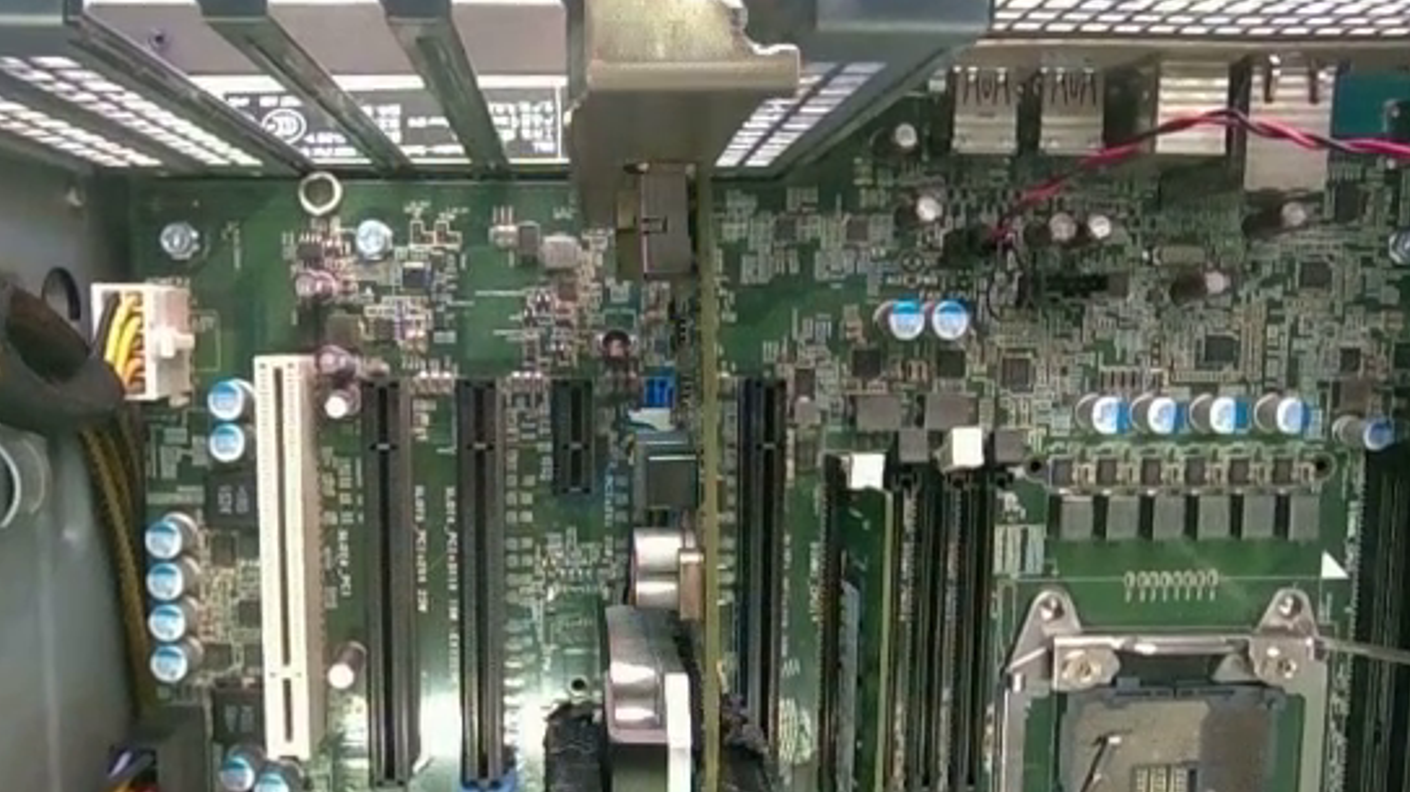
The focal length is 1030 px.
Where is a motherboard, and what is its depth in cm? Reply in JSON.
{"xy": [1050, 460], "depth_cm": 22.8}
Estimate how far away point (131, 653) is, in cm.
22.6
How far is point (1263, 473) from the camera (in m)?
0.229
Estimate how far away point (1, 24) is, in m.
0.112
